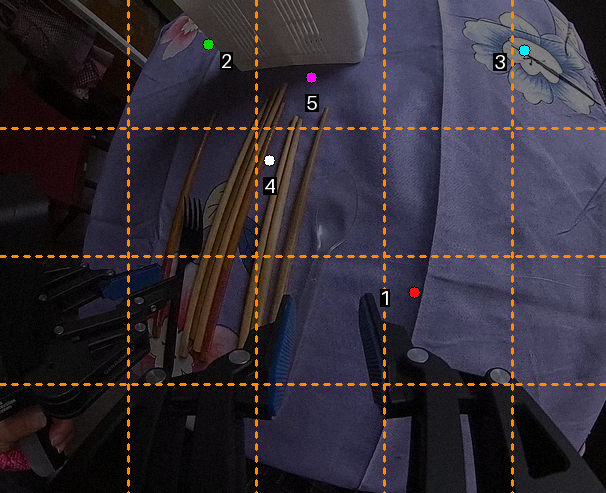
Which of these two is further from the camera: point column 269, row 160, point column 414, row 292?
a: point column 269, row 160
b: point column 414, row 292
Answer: a
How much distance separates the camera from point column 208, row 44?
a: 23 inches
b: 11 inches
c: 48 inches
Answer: b
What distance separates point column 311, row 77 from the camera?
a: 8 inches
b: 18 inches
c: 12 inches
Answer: a
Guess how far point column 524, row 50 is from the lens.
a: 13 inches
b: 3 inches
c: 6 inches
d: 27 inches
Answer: c
